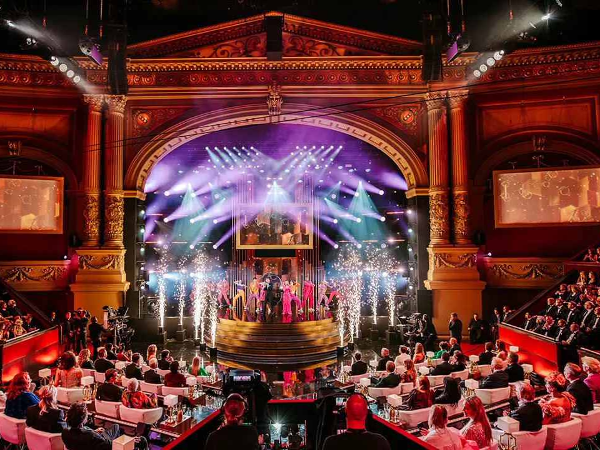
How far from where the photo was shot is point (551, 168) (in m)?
12.8

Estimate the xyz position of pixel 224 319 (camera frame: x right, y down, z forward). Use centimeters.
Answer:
(-227, 282, 1288)

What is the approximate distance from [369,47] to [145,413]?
11917 mm

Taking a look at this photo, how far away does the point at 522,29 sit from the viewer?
9.61 metres

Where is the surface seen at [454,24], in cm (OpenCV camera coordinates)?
(303, -394, 873)

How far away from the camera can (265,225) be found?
15.9 m

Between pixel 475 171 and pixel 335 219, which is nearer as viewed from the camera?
pixel 475 171

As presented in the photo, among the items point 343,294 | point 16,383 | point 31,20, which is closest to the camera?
point 16,383

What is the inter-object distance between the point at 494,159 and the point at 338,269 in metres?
6.87

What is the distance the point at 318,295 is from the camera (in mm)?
14630

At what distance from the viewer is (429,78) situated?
987cm

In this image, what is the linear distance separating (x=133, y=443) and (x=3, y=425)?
2008 millimetres

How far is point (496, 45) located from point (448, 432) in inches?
362

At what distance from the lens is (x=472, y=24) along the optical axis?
1271 centimetres

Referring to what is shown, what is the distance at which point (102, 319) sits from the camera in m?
12.3

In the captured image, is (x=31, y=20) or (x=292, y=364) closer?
(x=31, y=20)

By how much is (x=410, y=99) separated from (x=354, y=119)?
6.00 feet

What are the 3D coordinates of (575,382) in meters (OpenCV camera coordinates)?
(3.16, 1.82, 5.19)

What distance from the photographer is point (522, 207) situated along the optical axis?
42.7 feet

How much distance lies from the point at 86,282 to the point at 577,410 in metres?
11.8

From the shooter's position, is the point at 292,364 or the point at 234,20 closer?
the point at 292,364

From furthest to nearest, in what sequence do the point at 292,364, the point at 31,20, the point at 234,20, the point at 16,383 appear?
the point at 234,20 → the point at 292,364 → the point at 31,20 → the point at 16,383

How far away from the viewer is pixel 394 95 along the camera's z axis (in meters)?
13.5
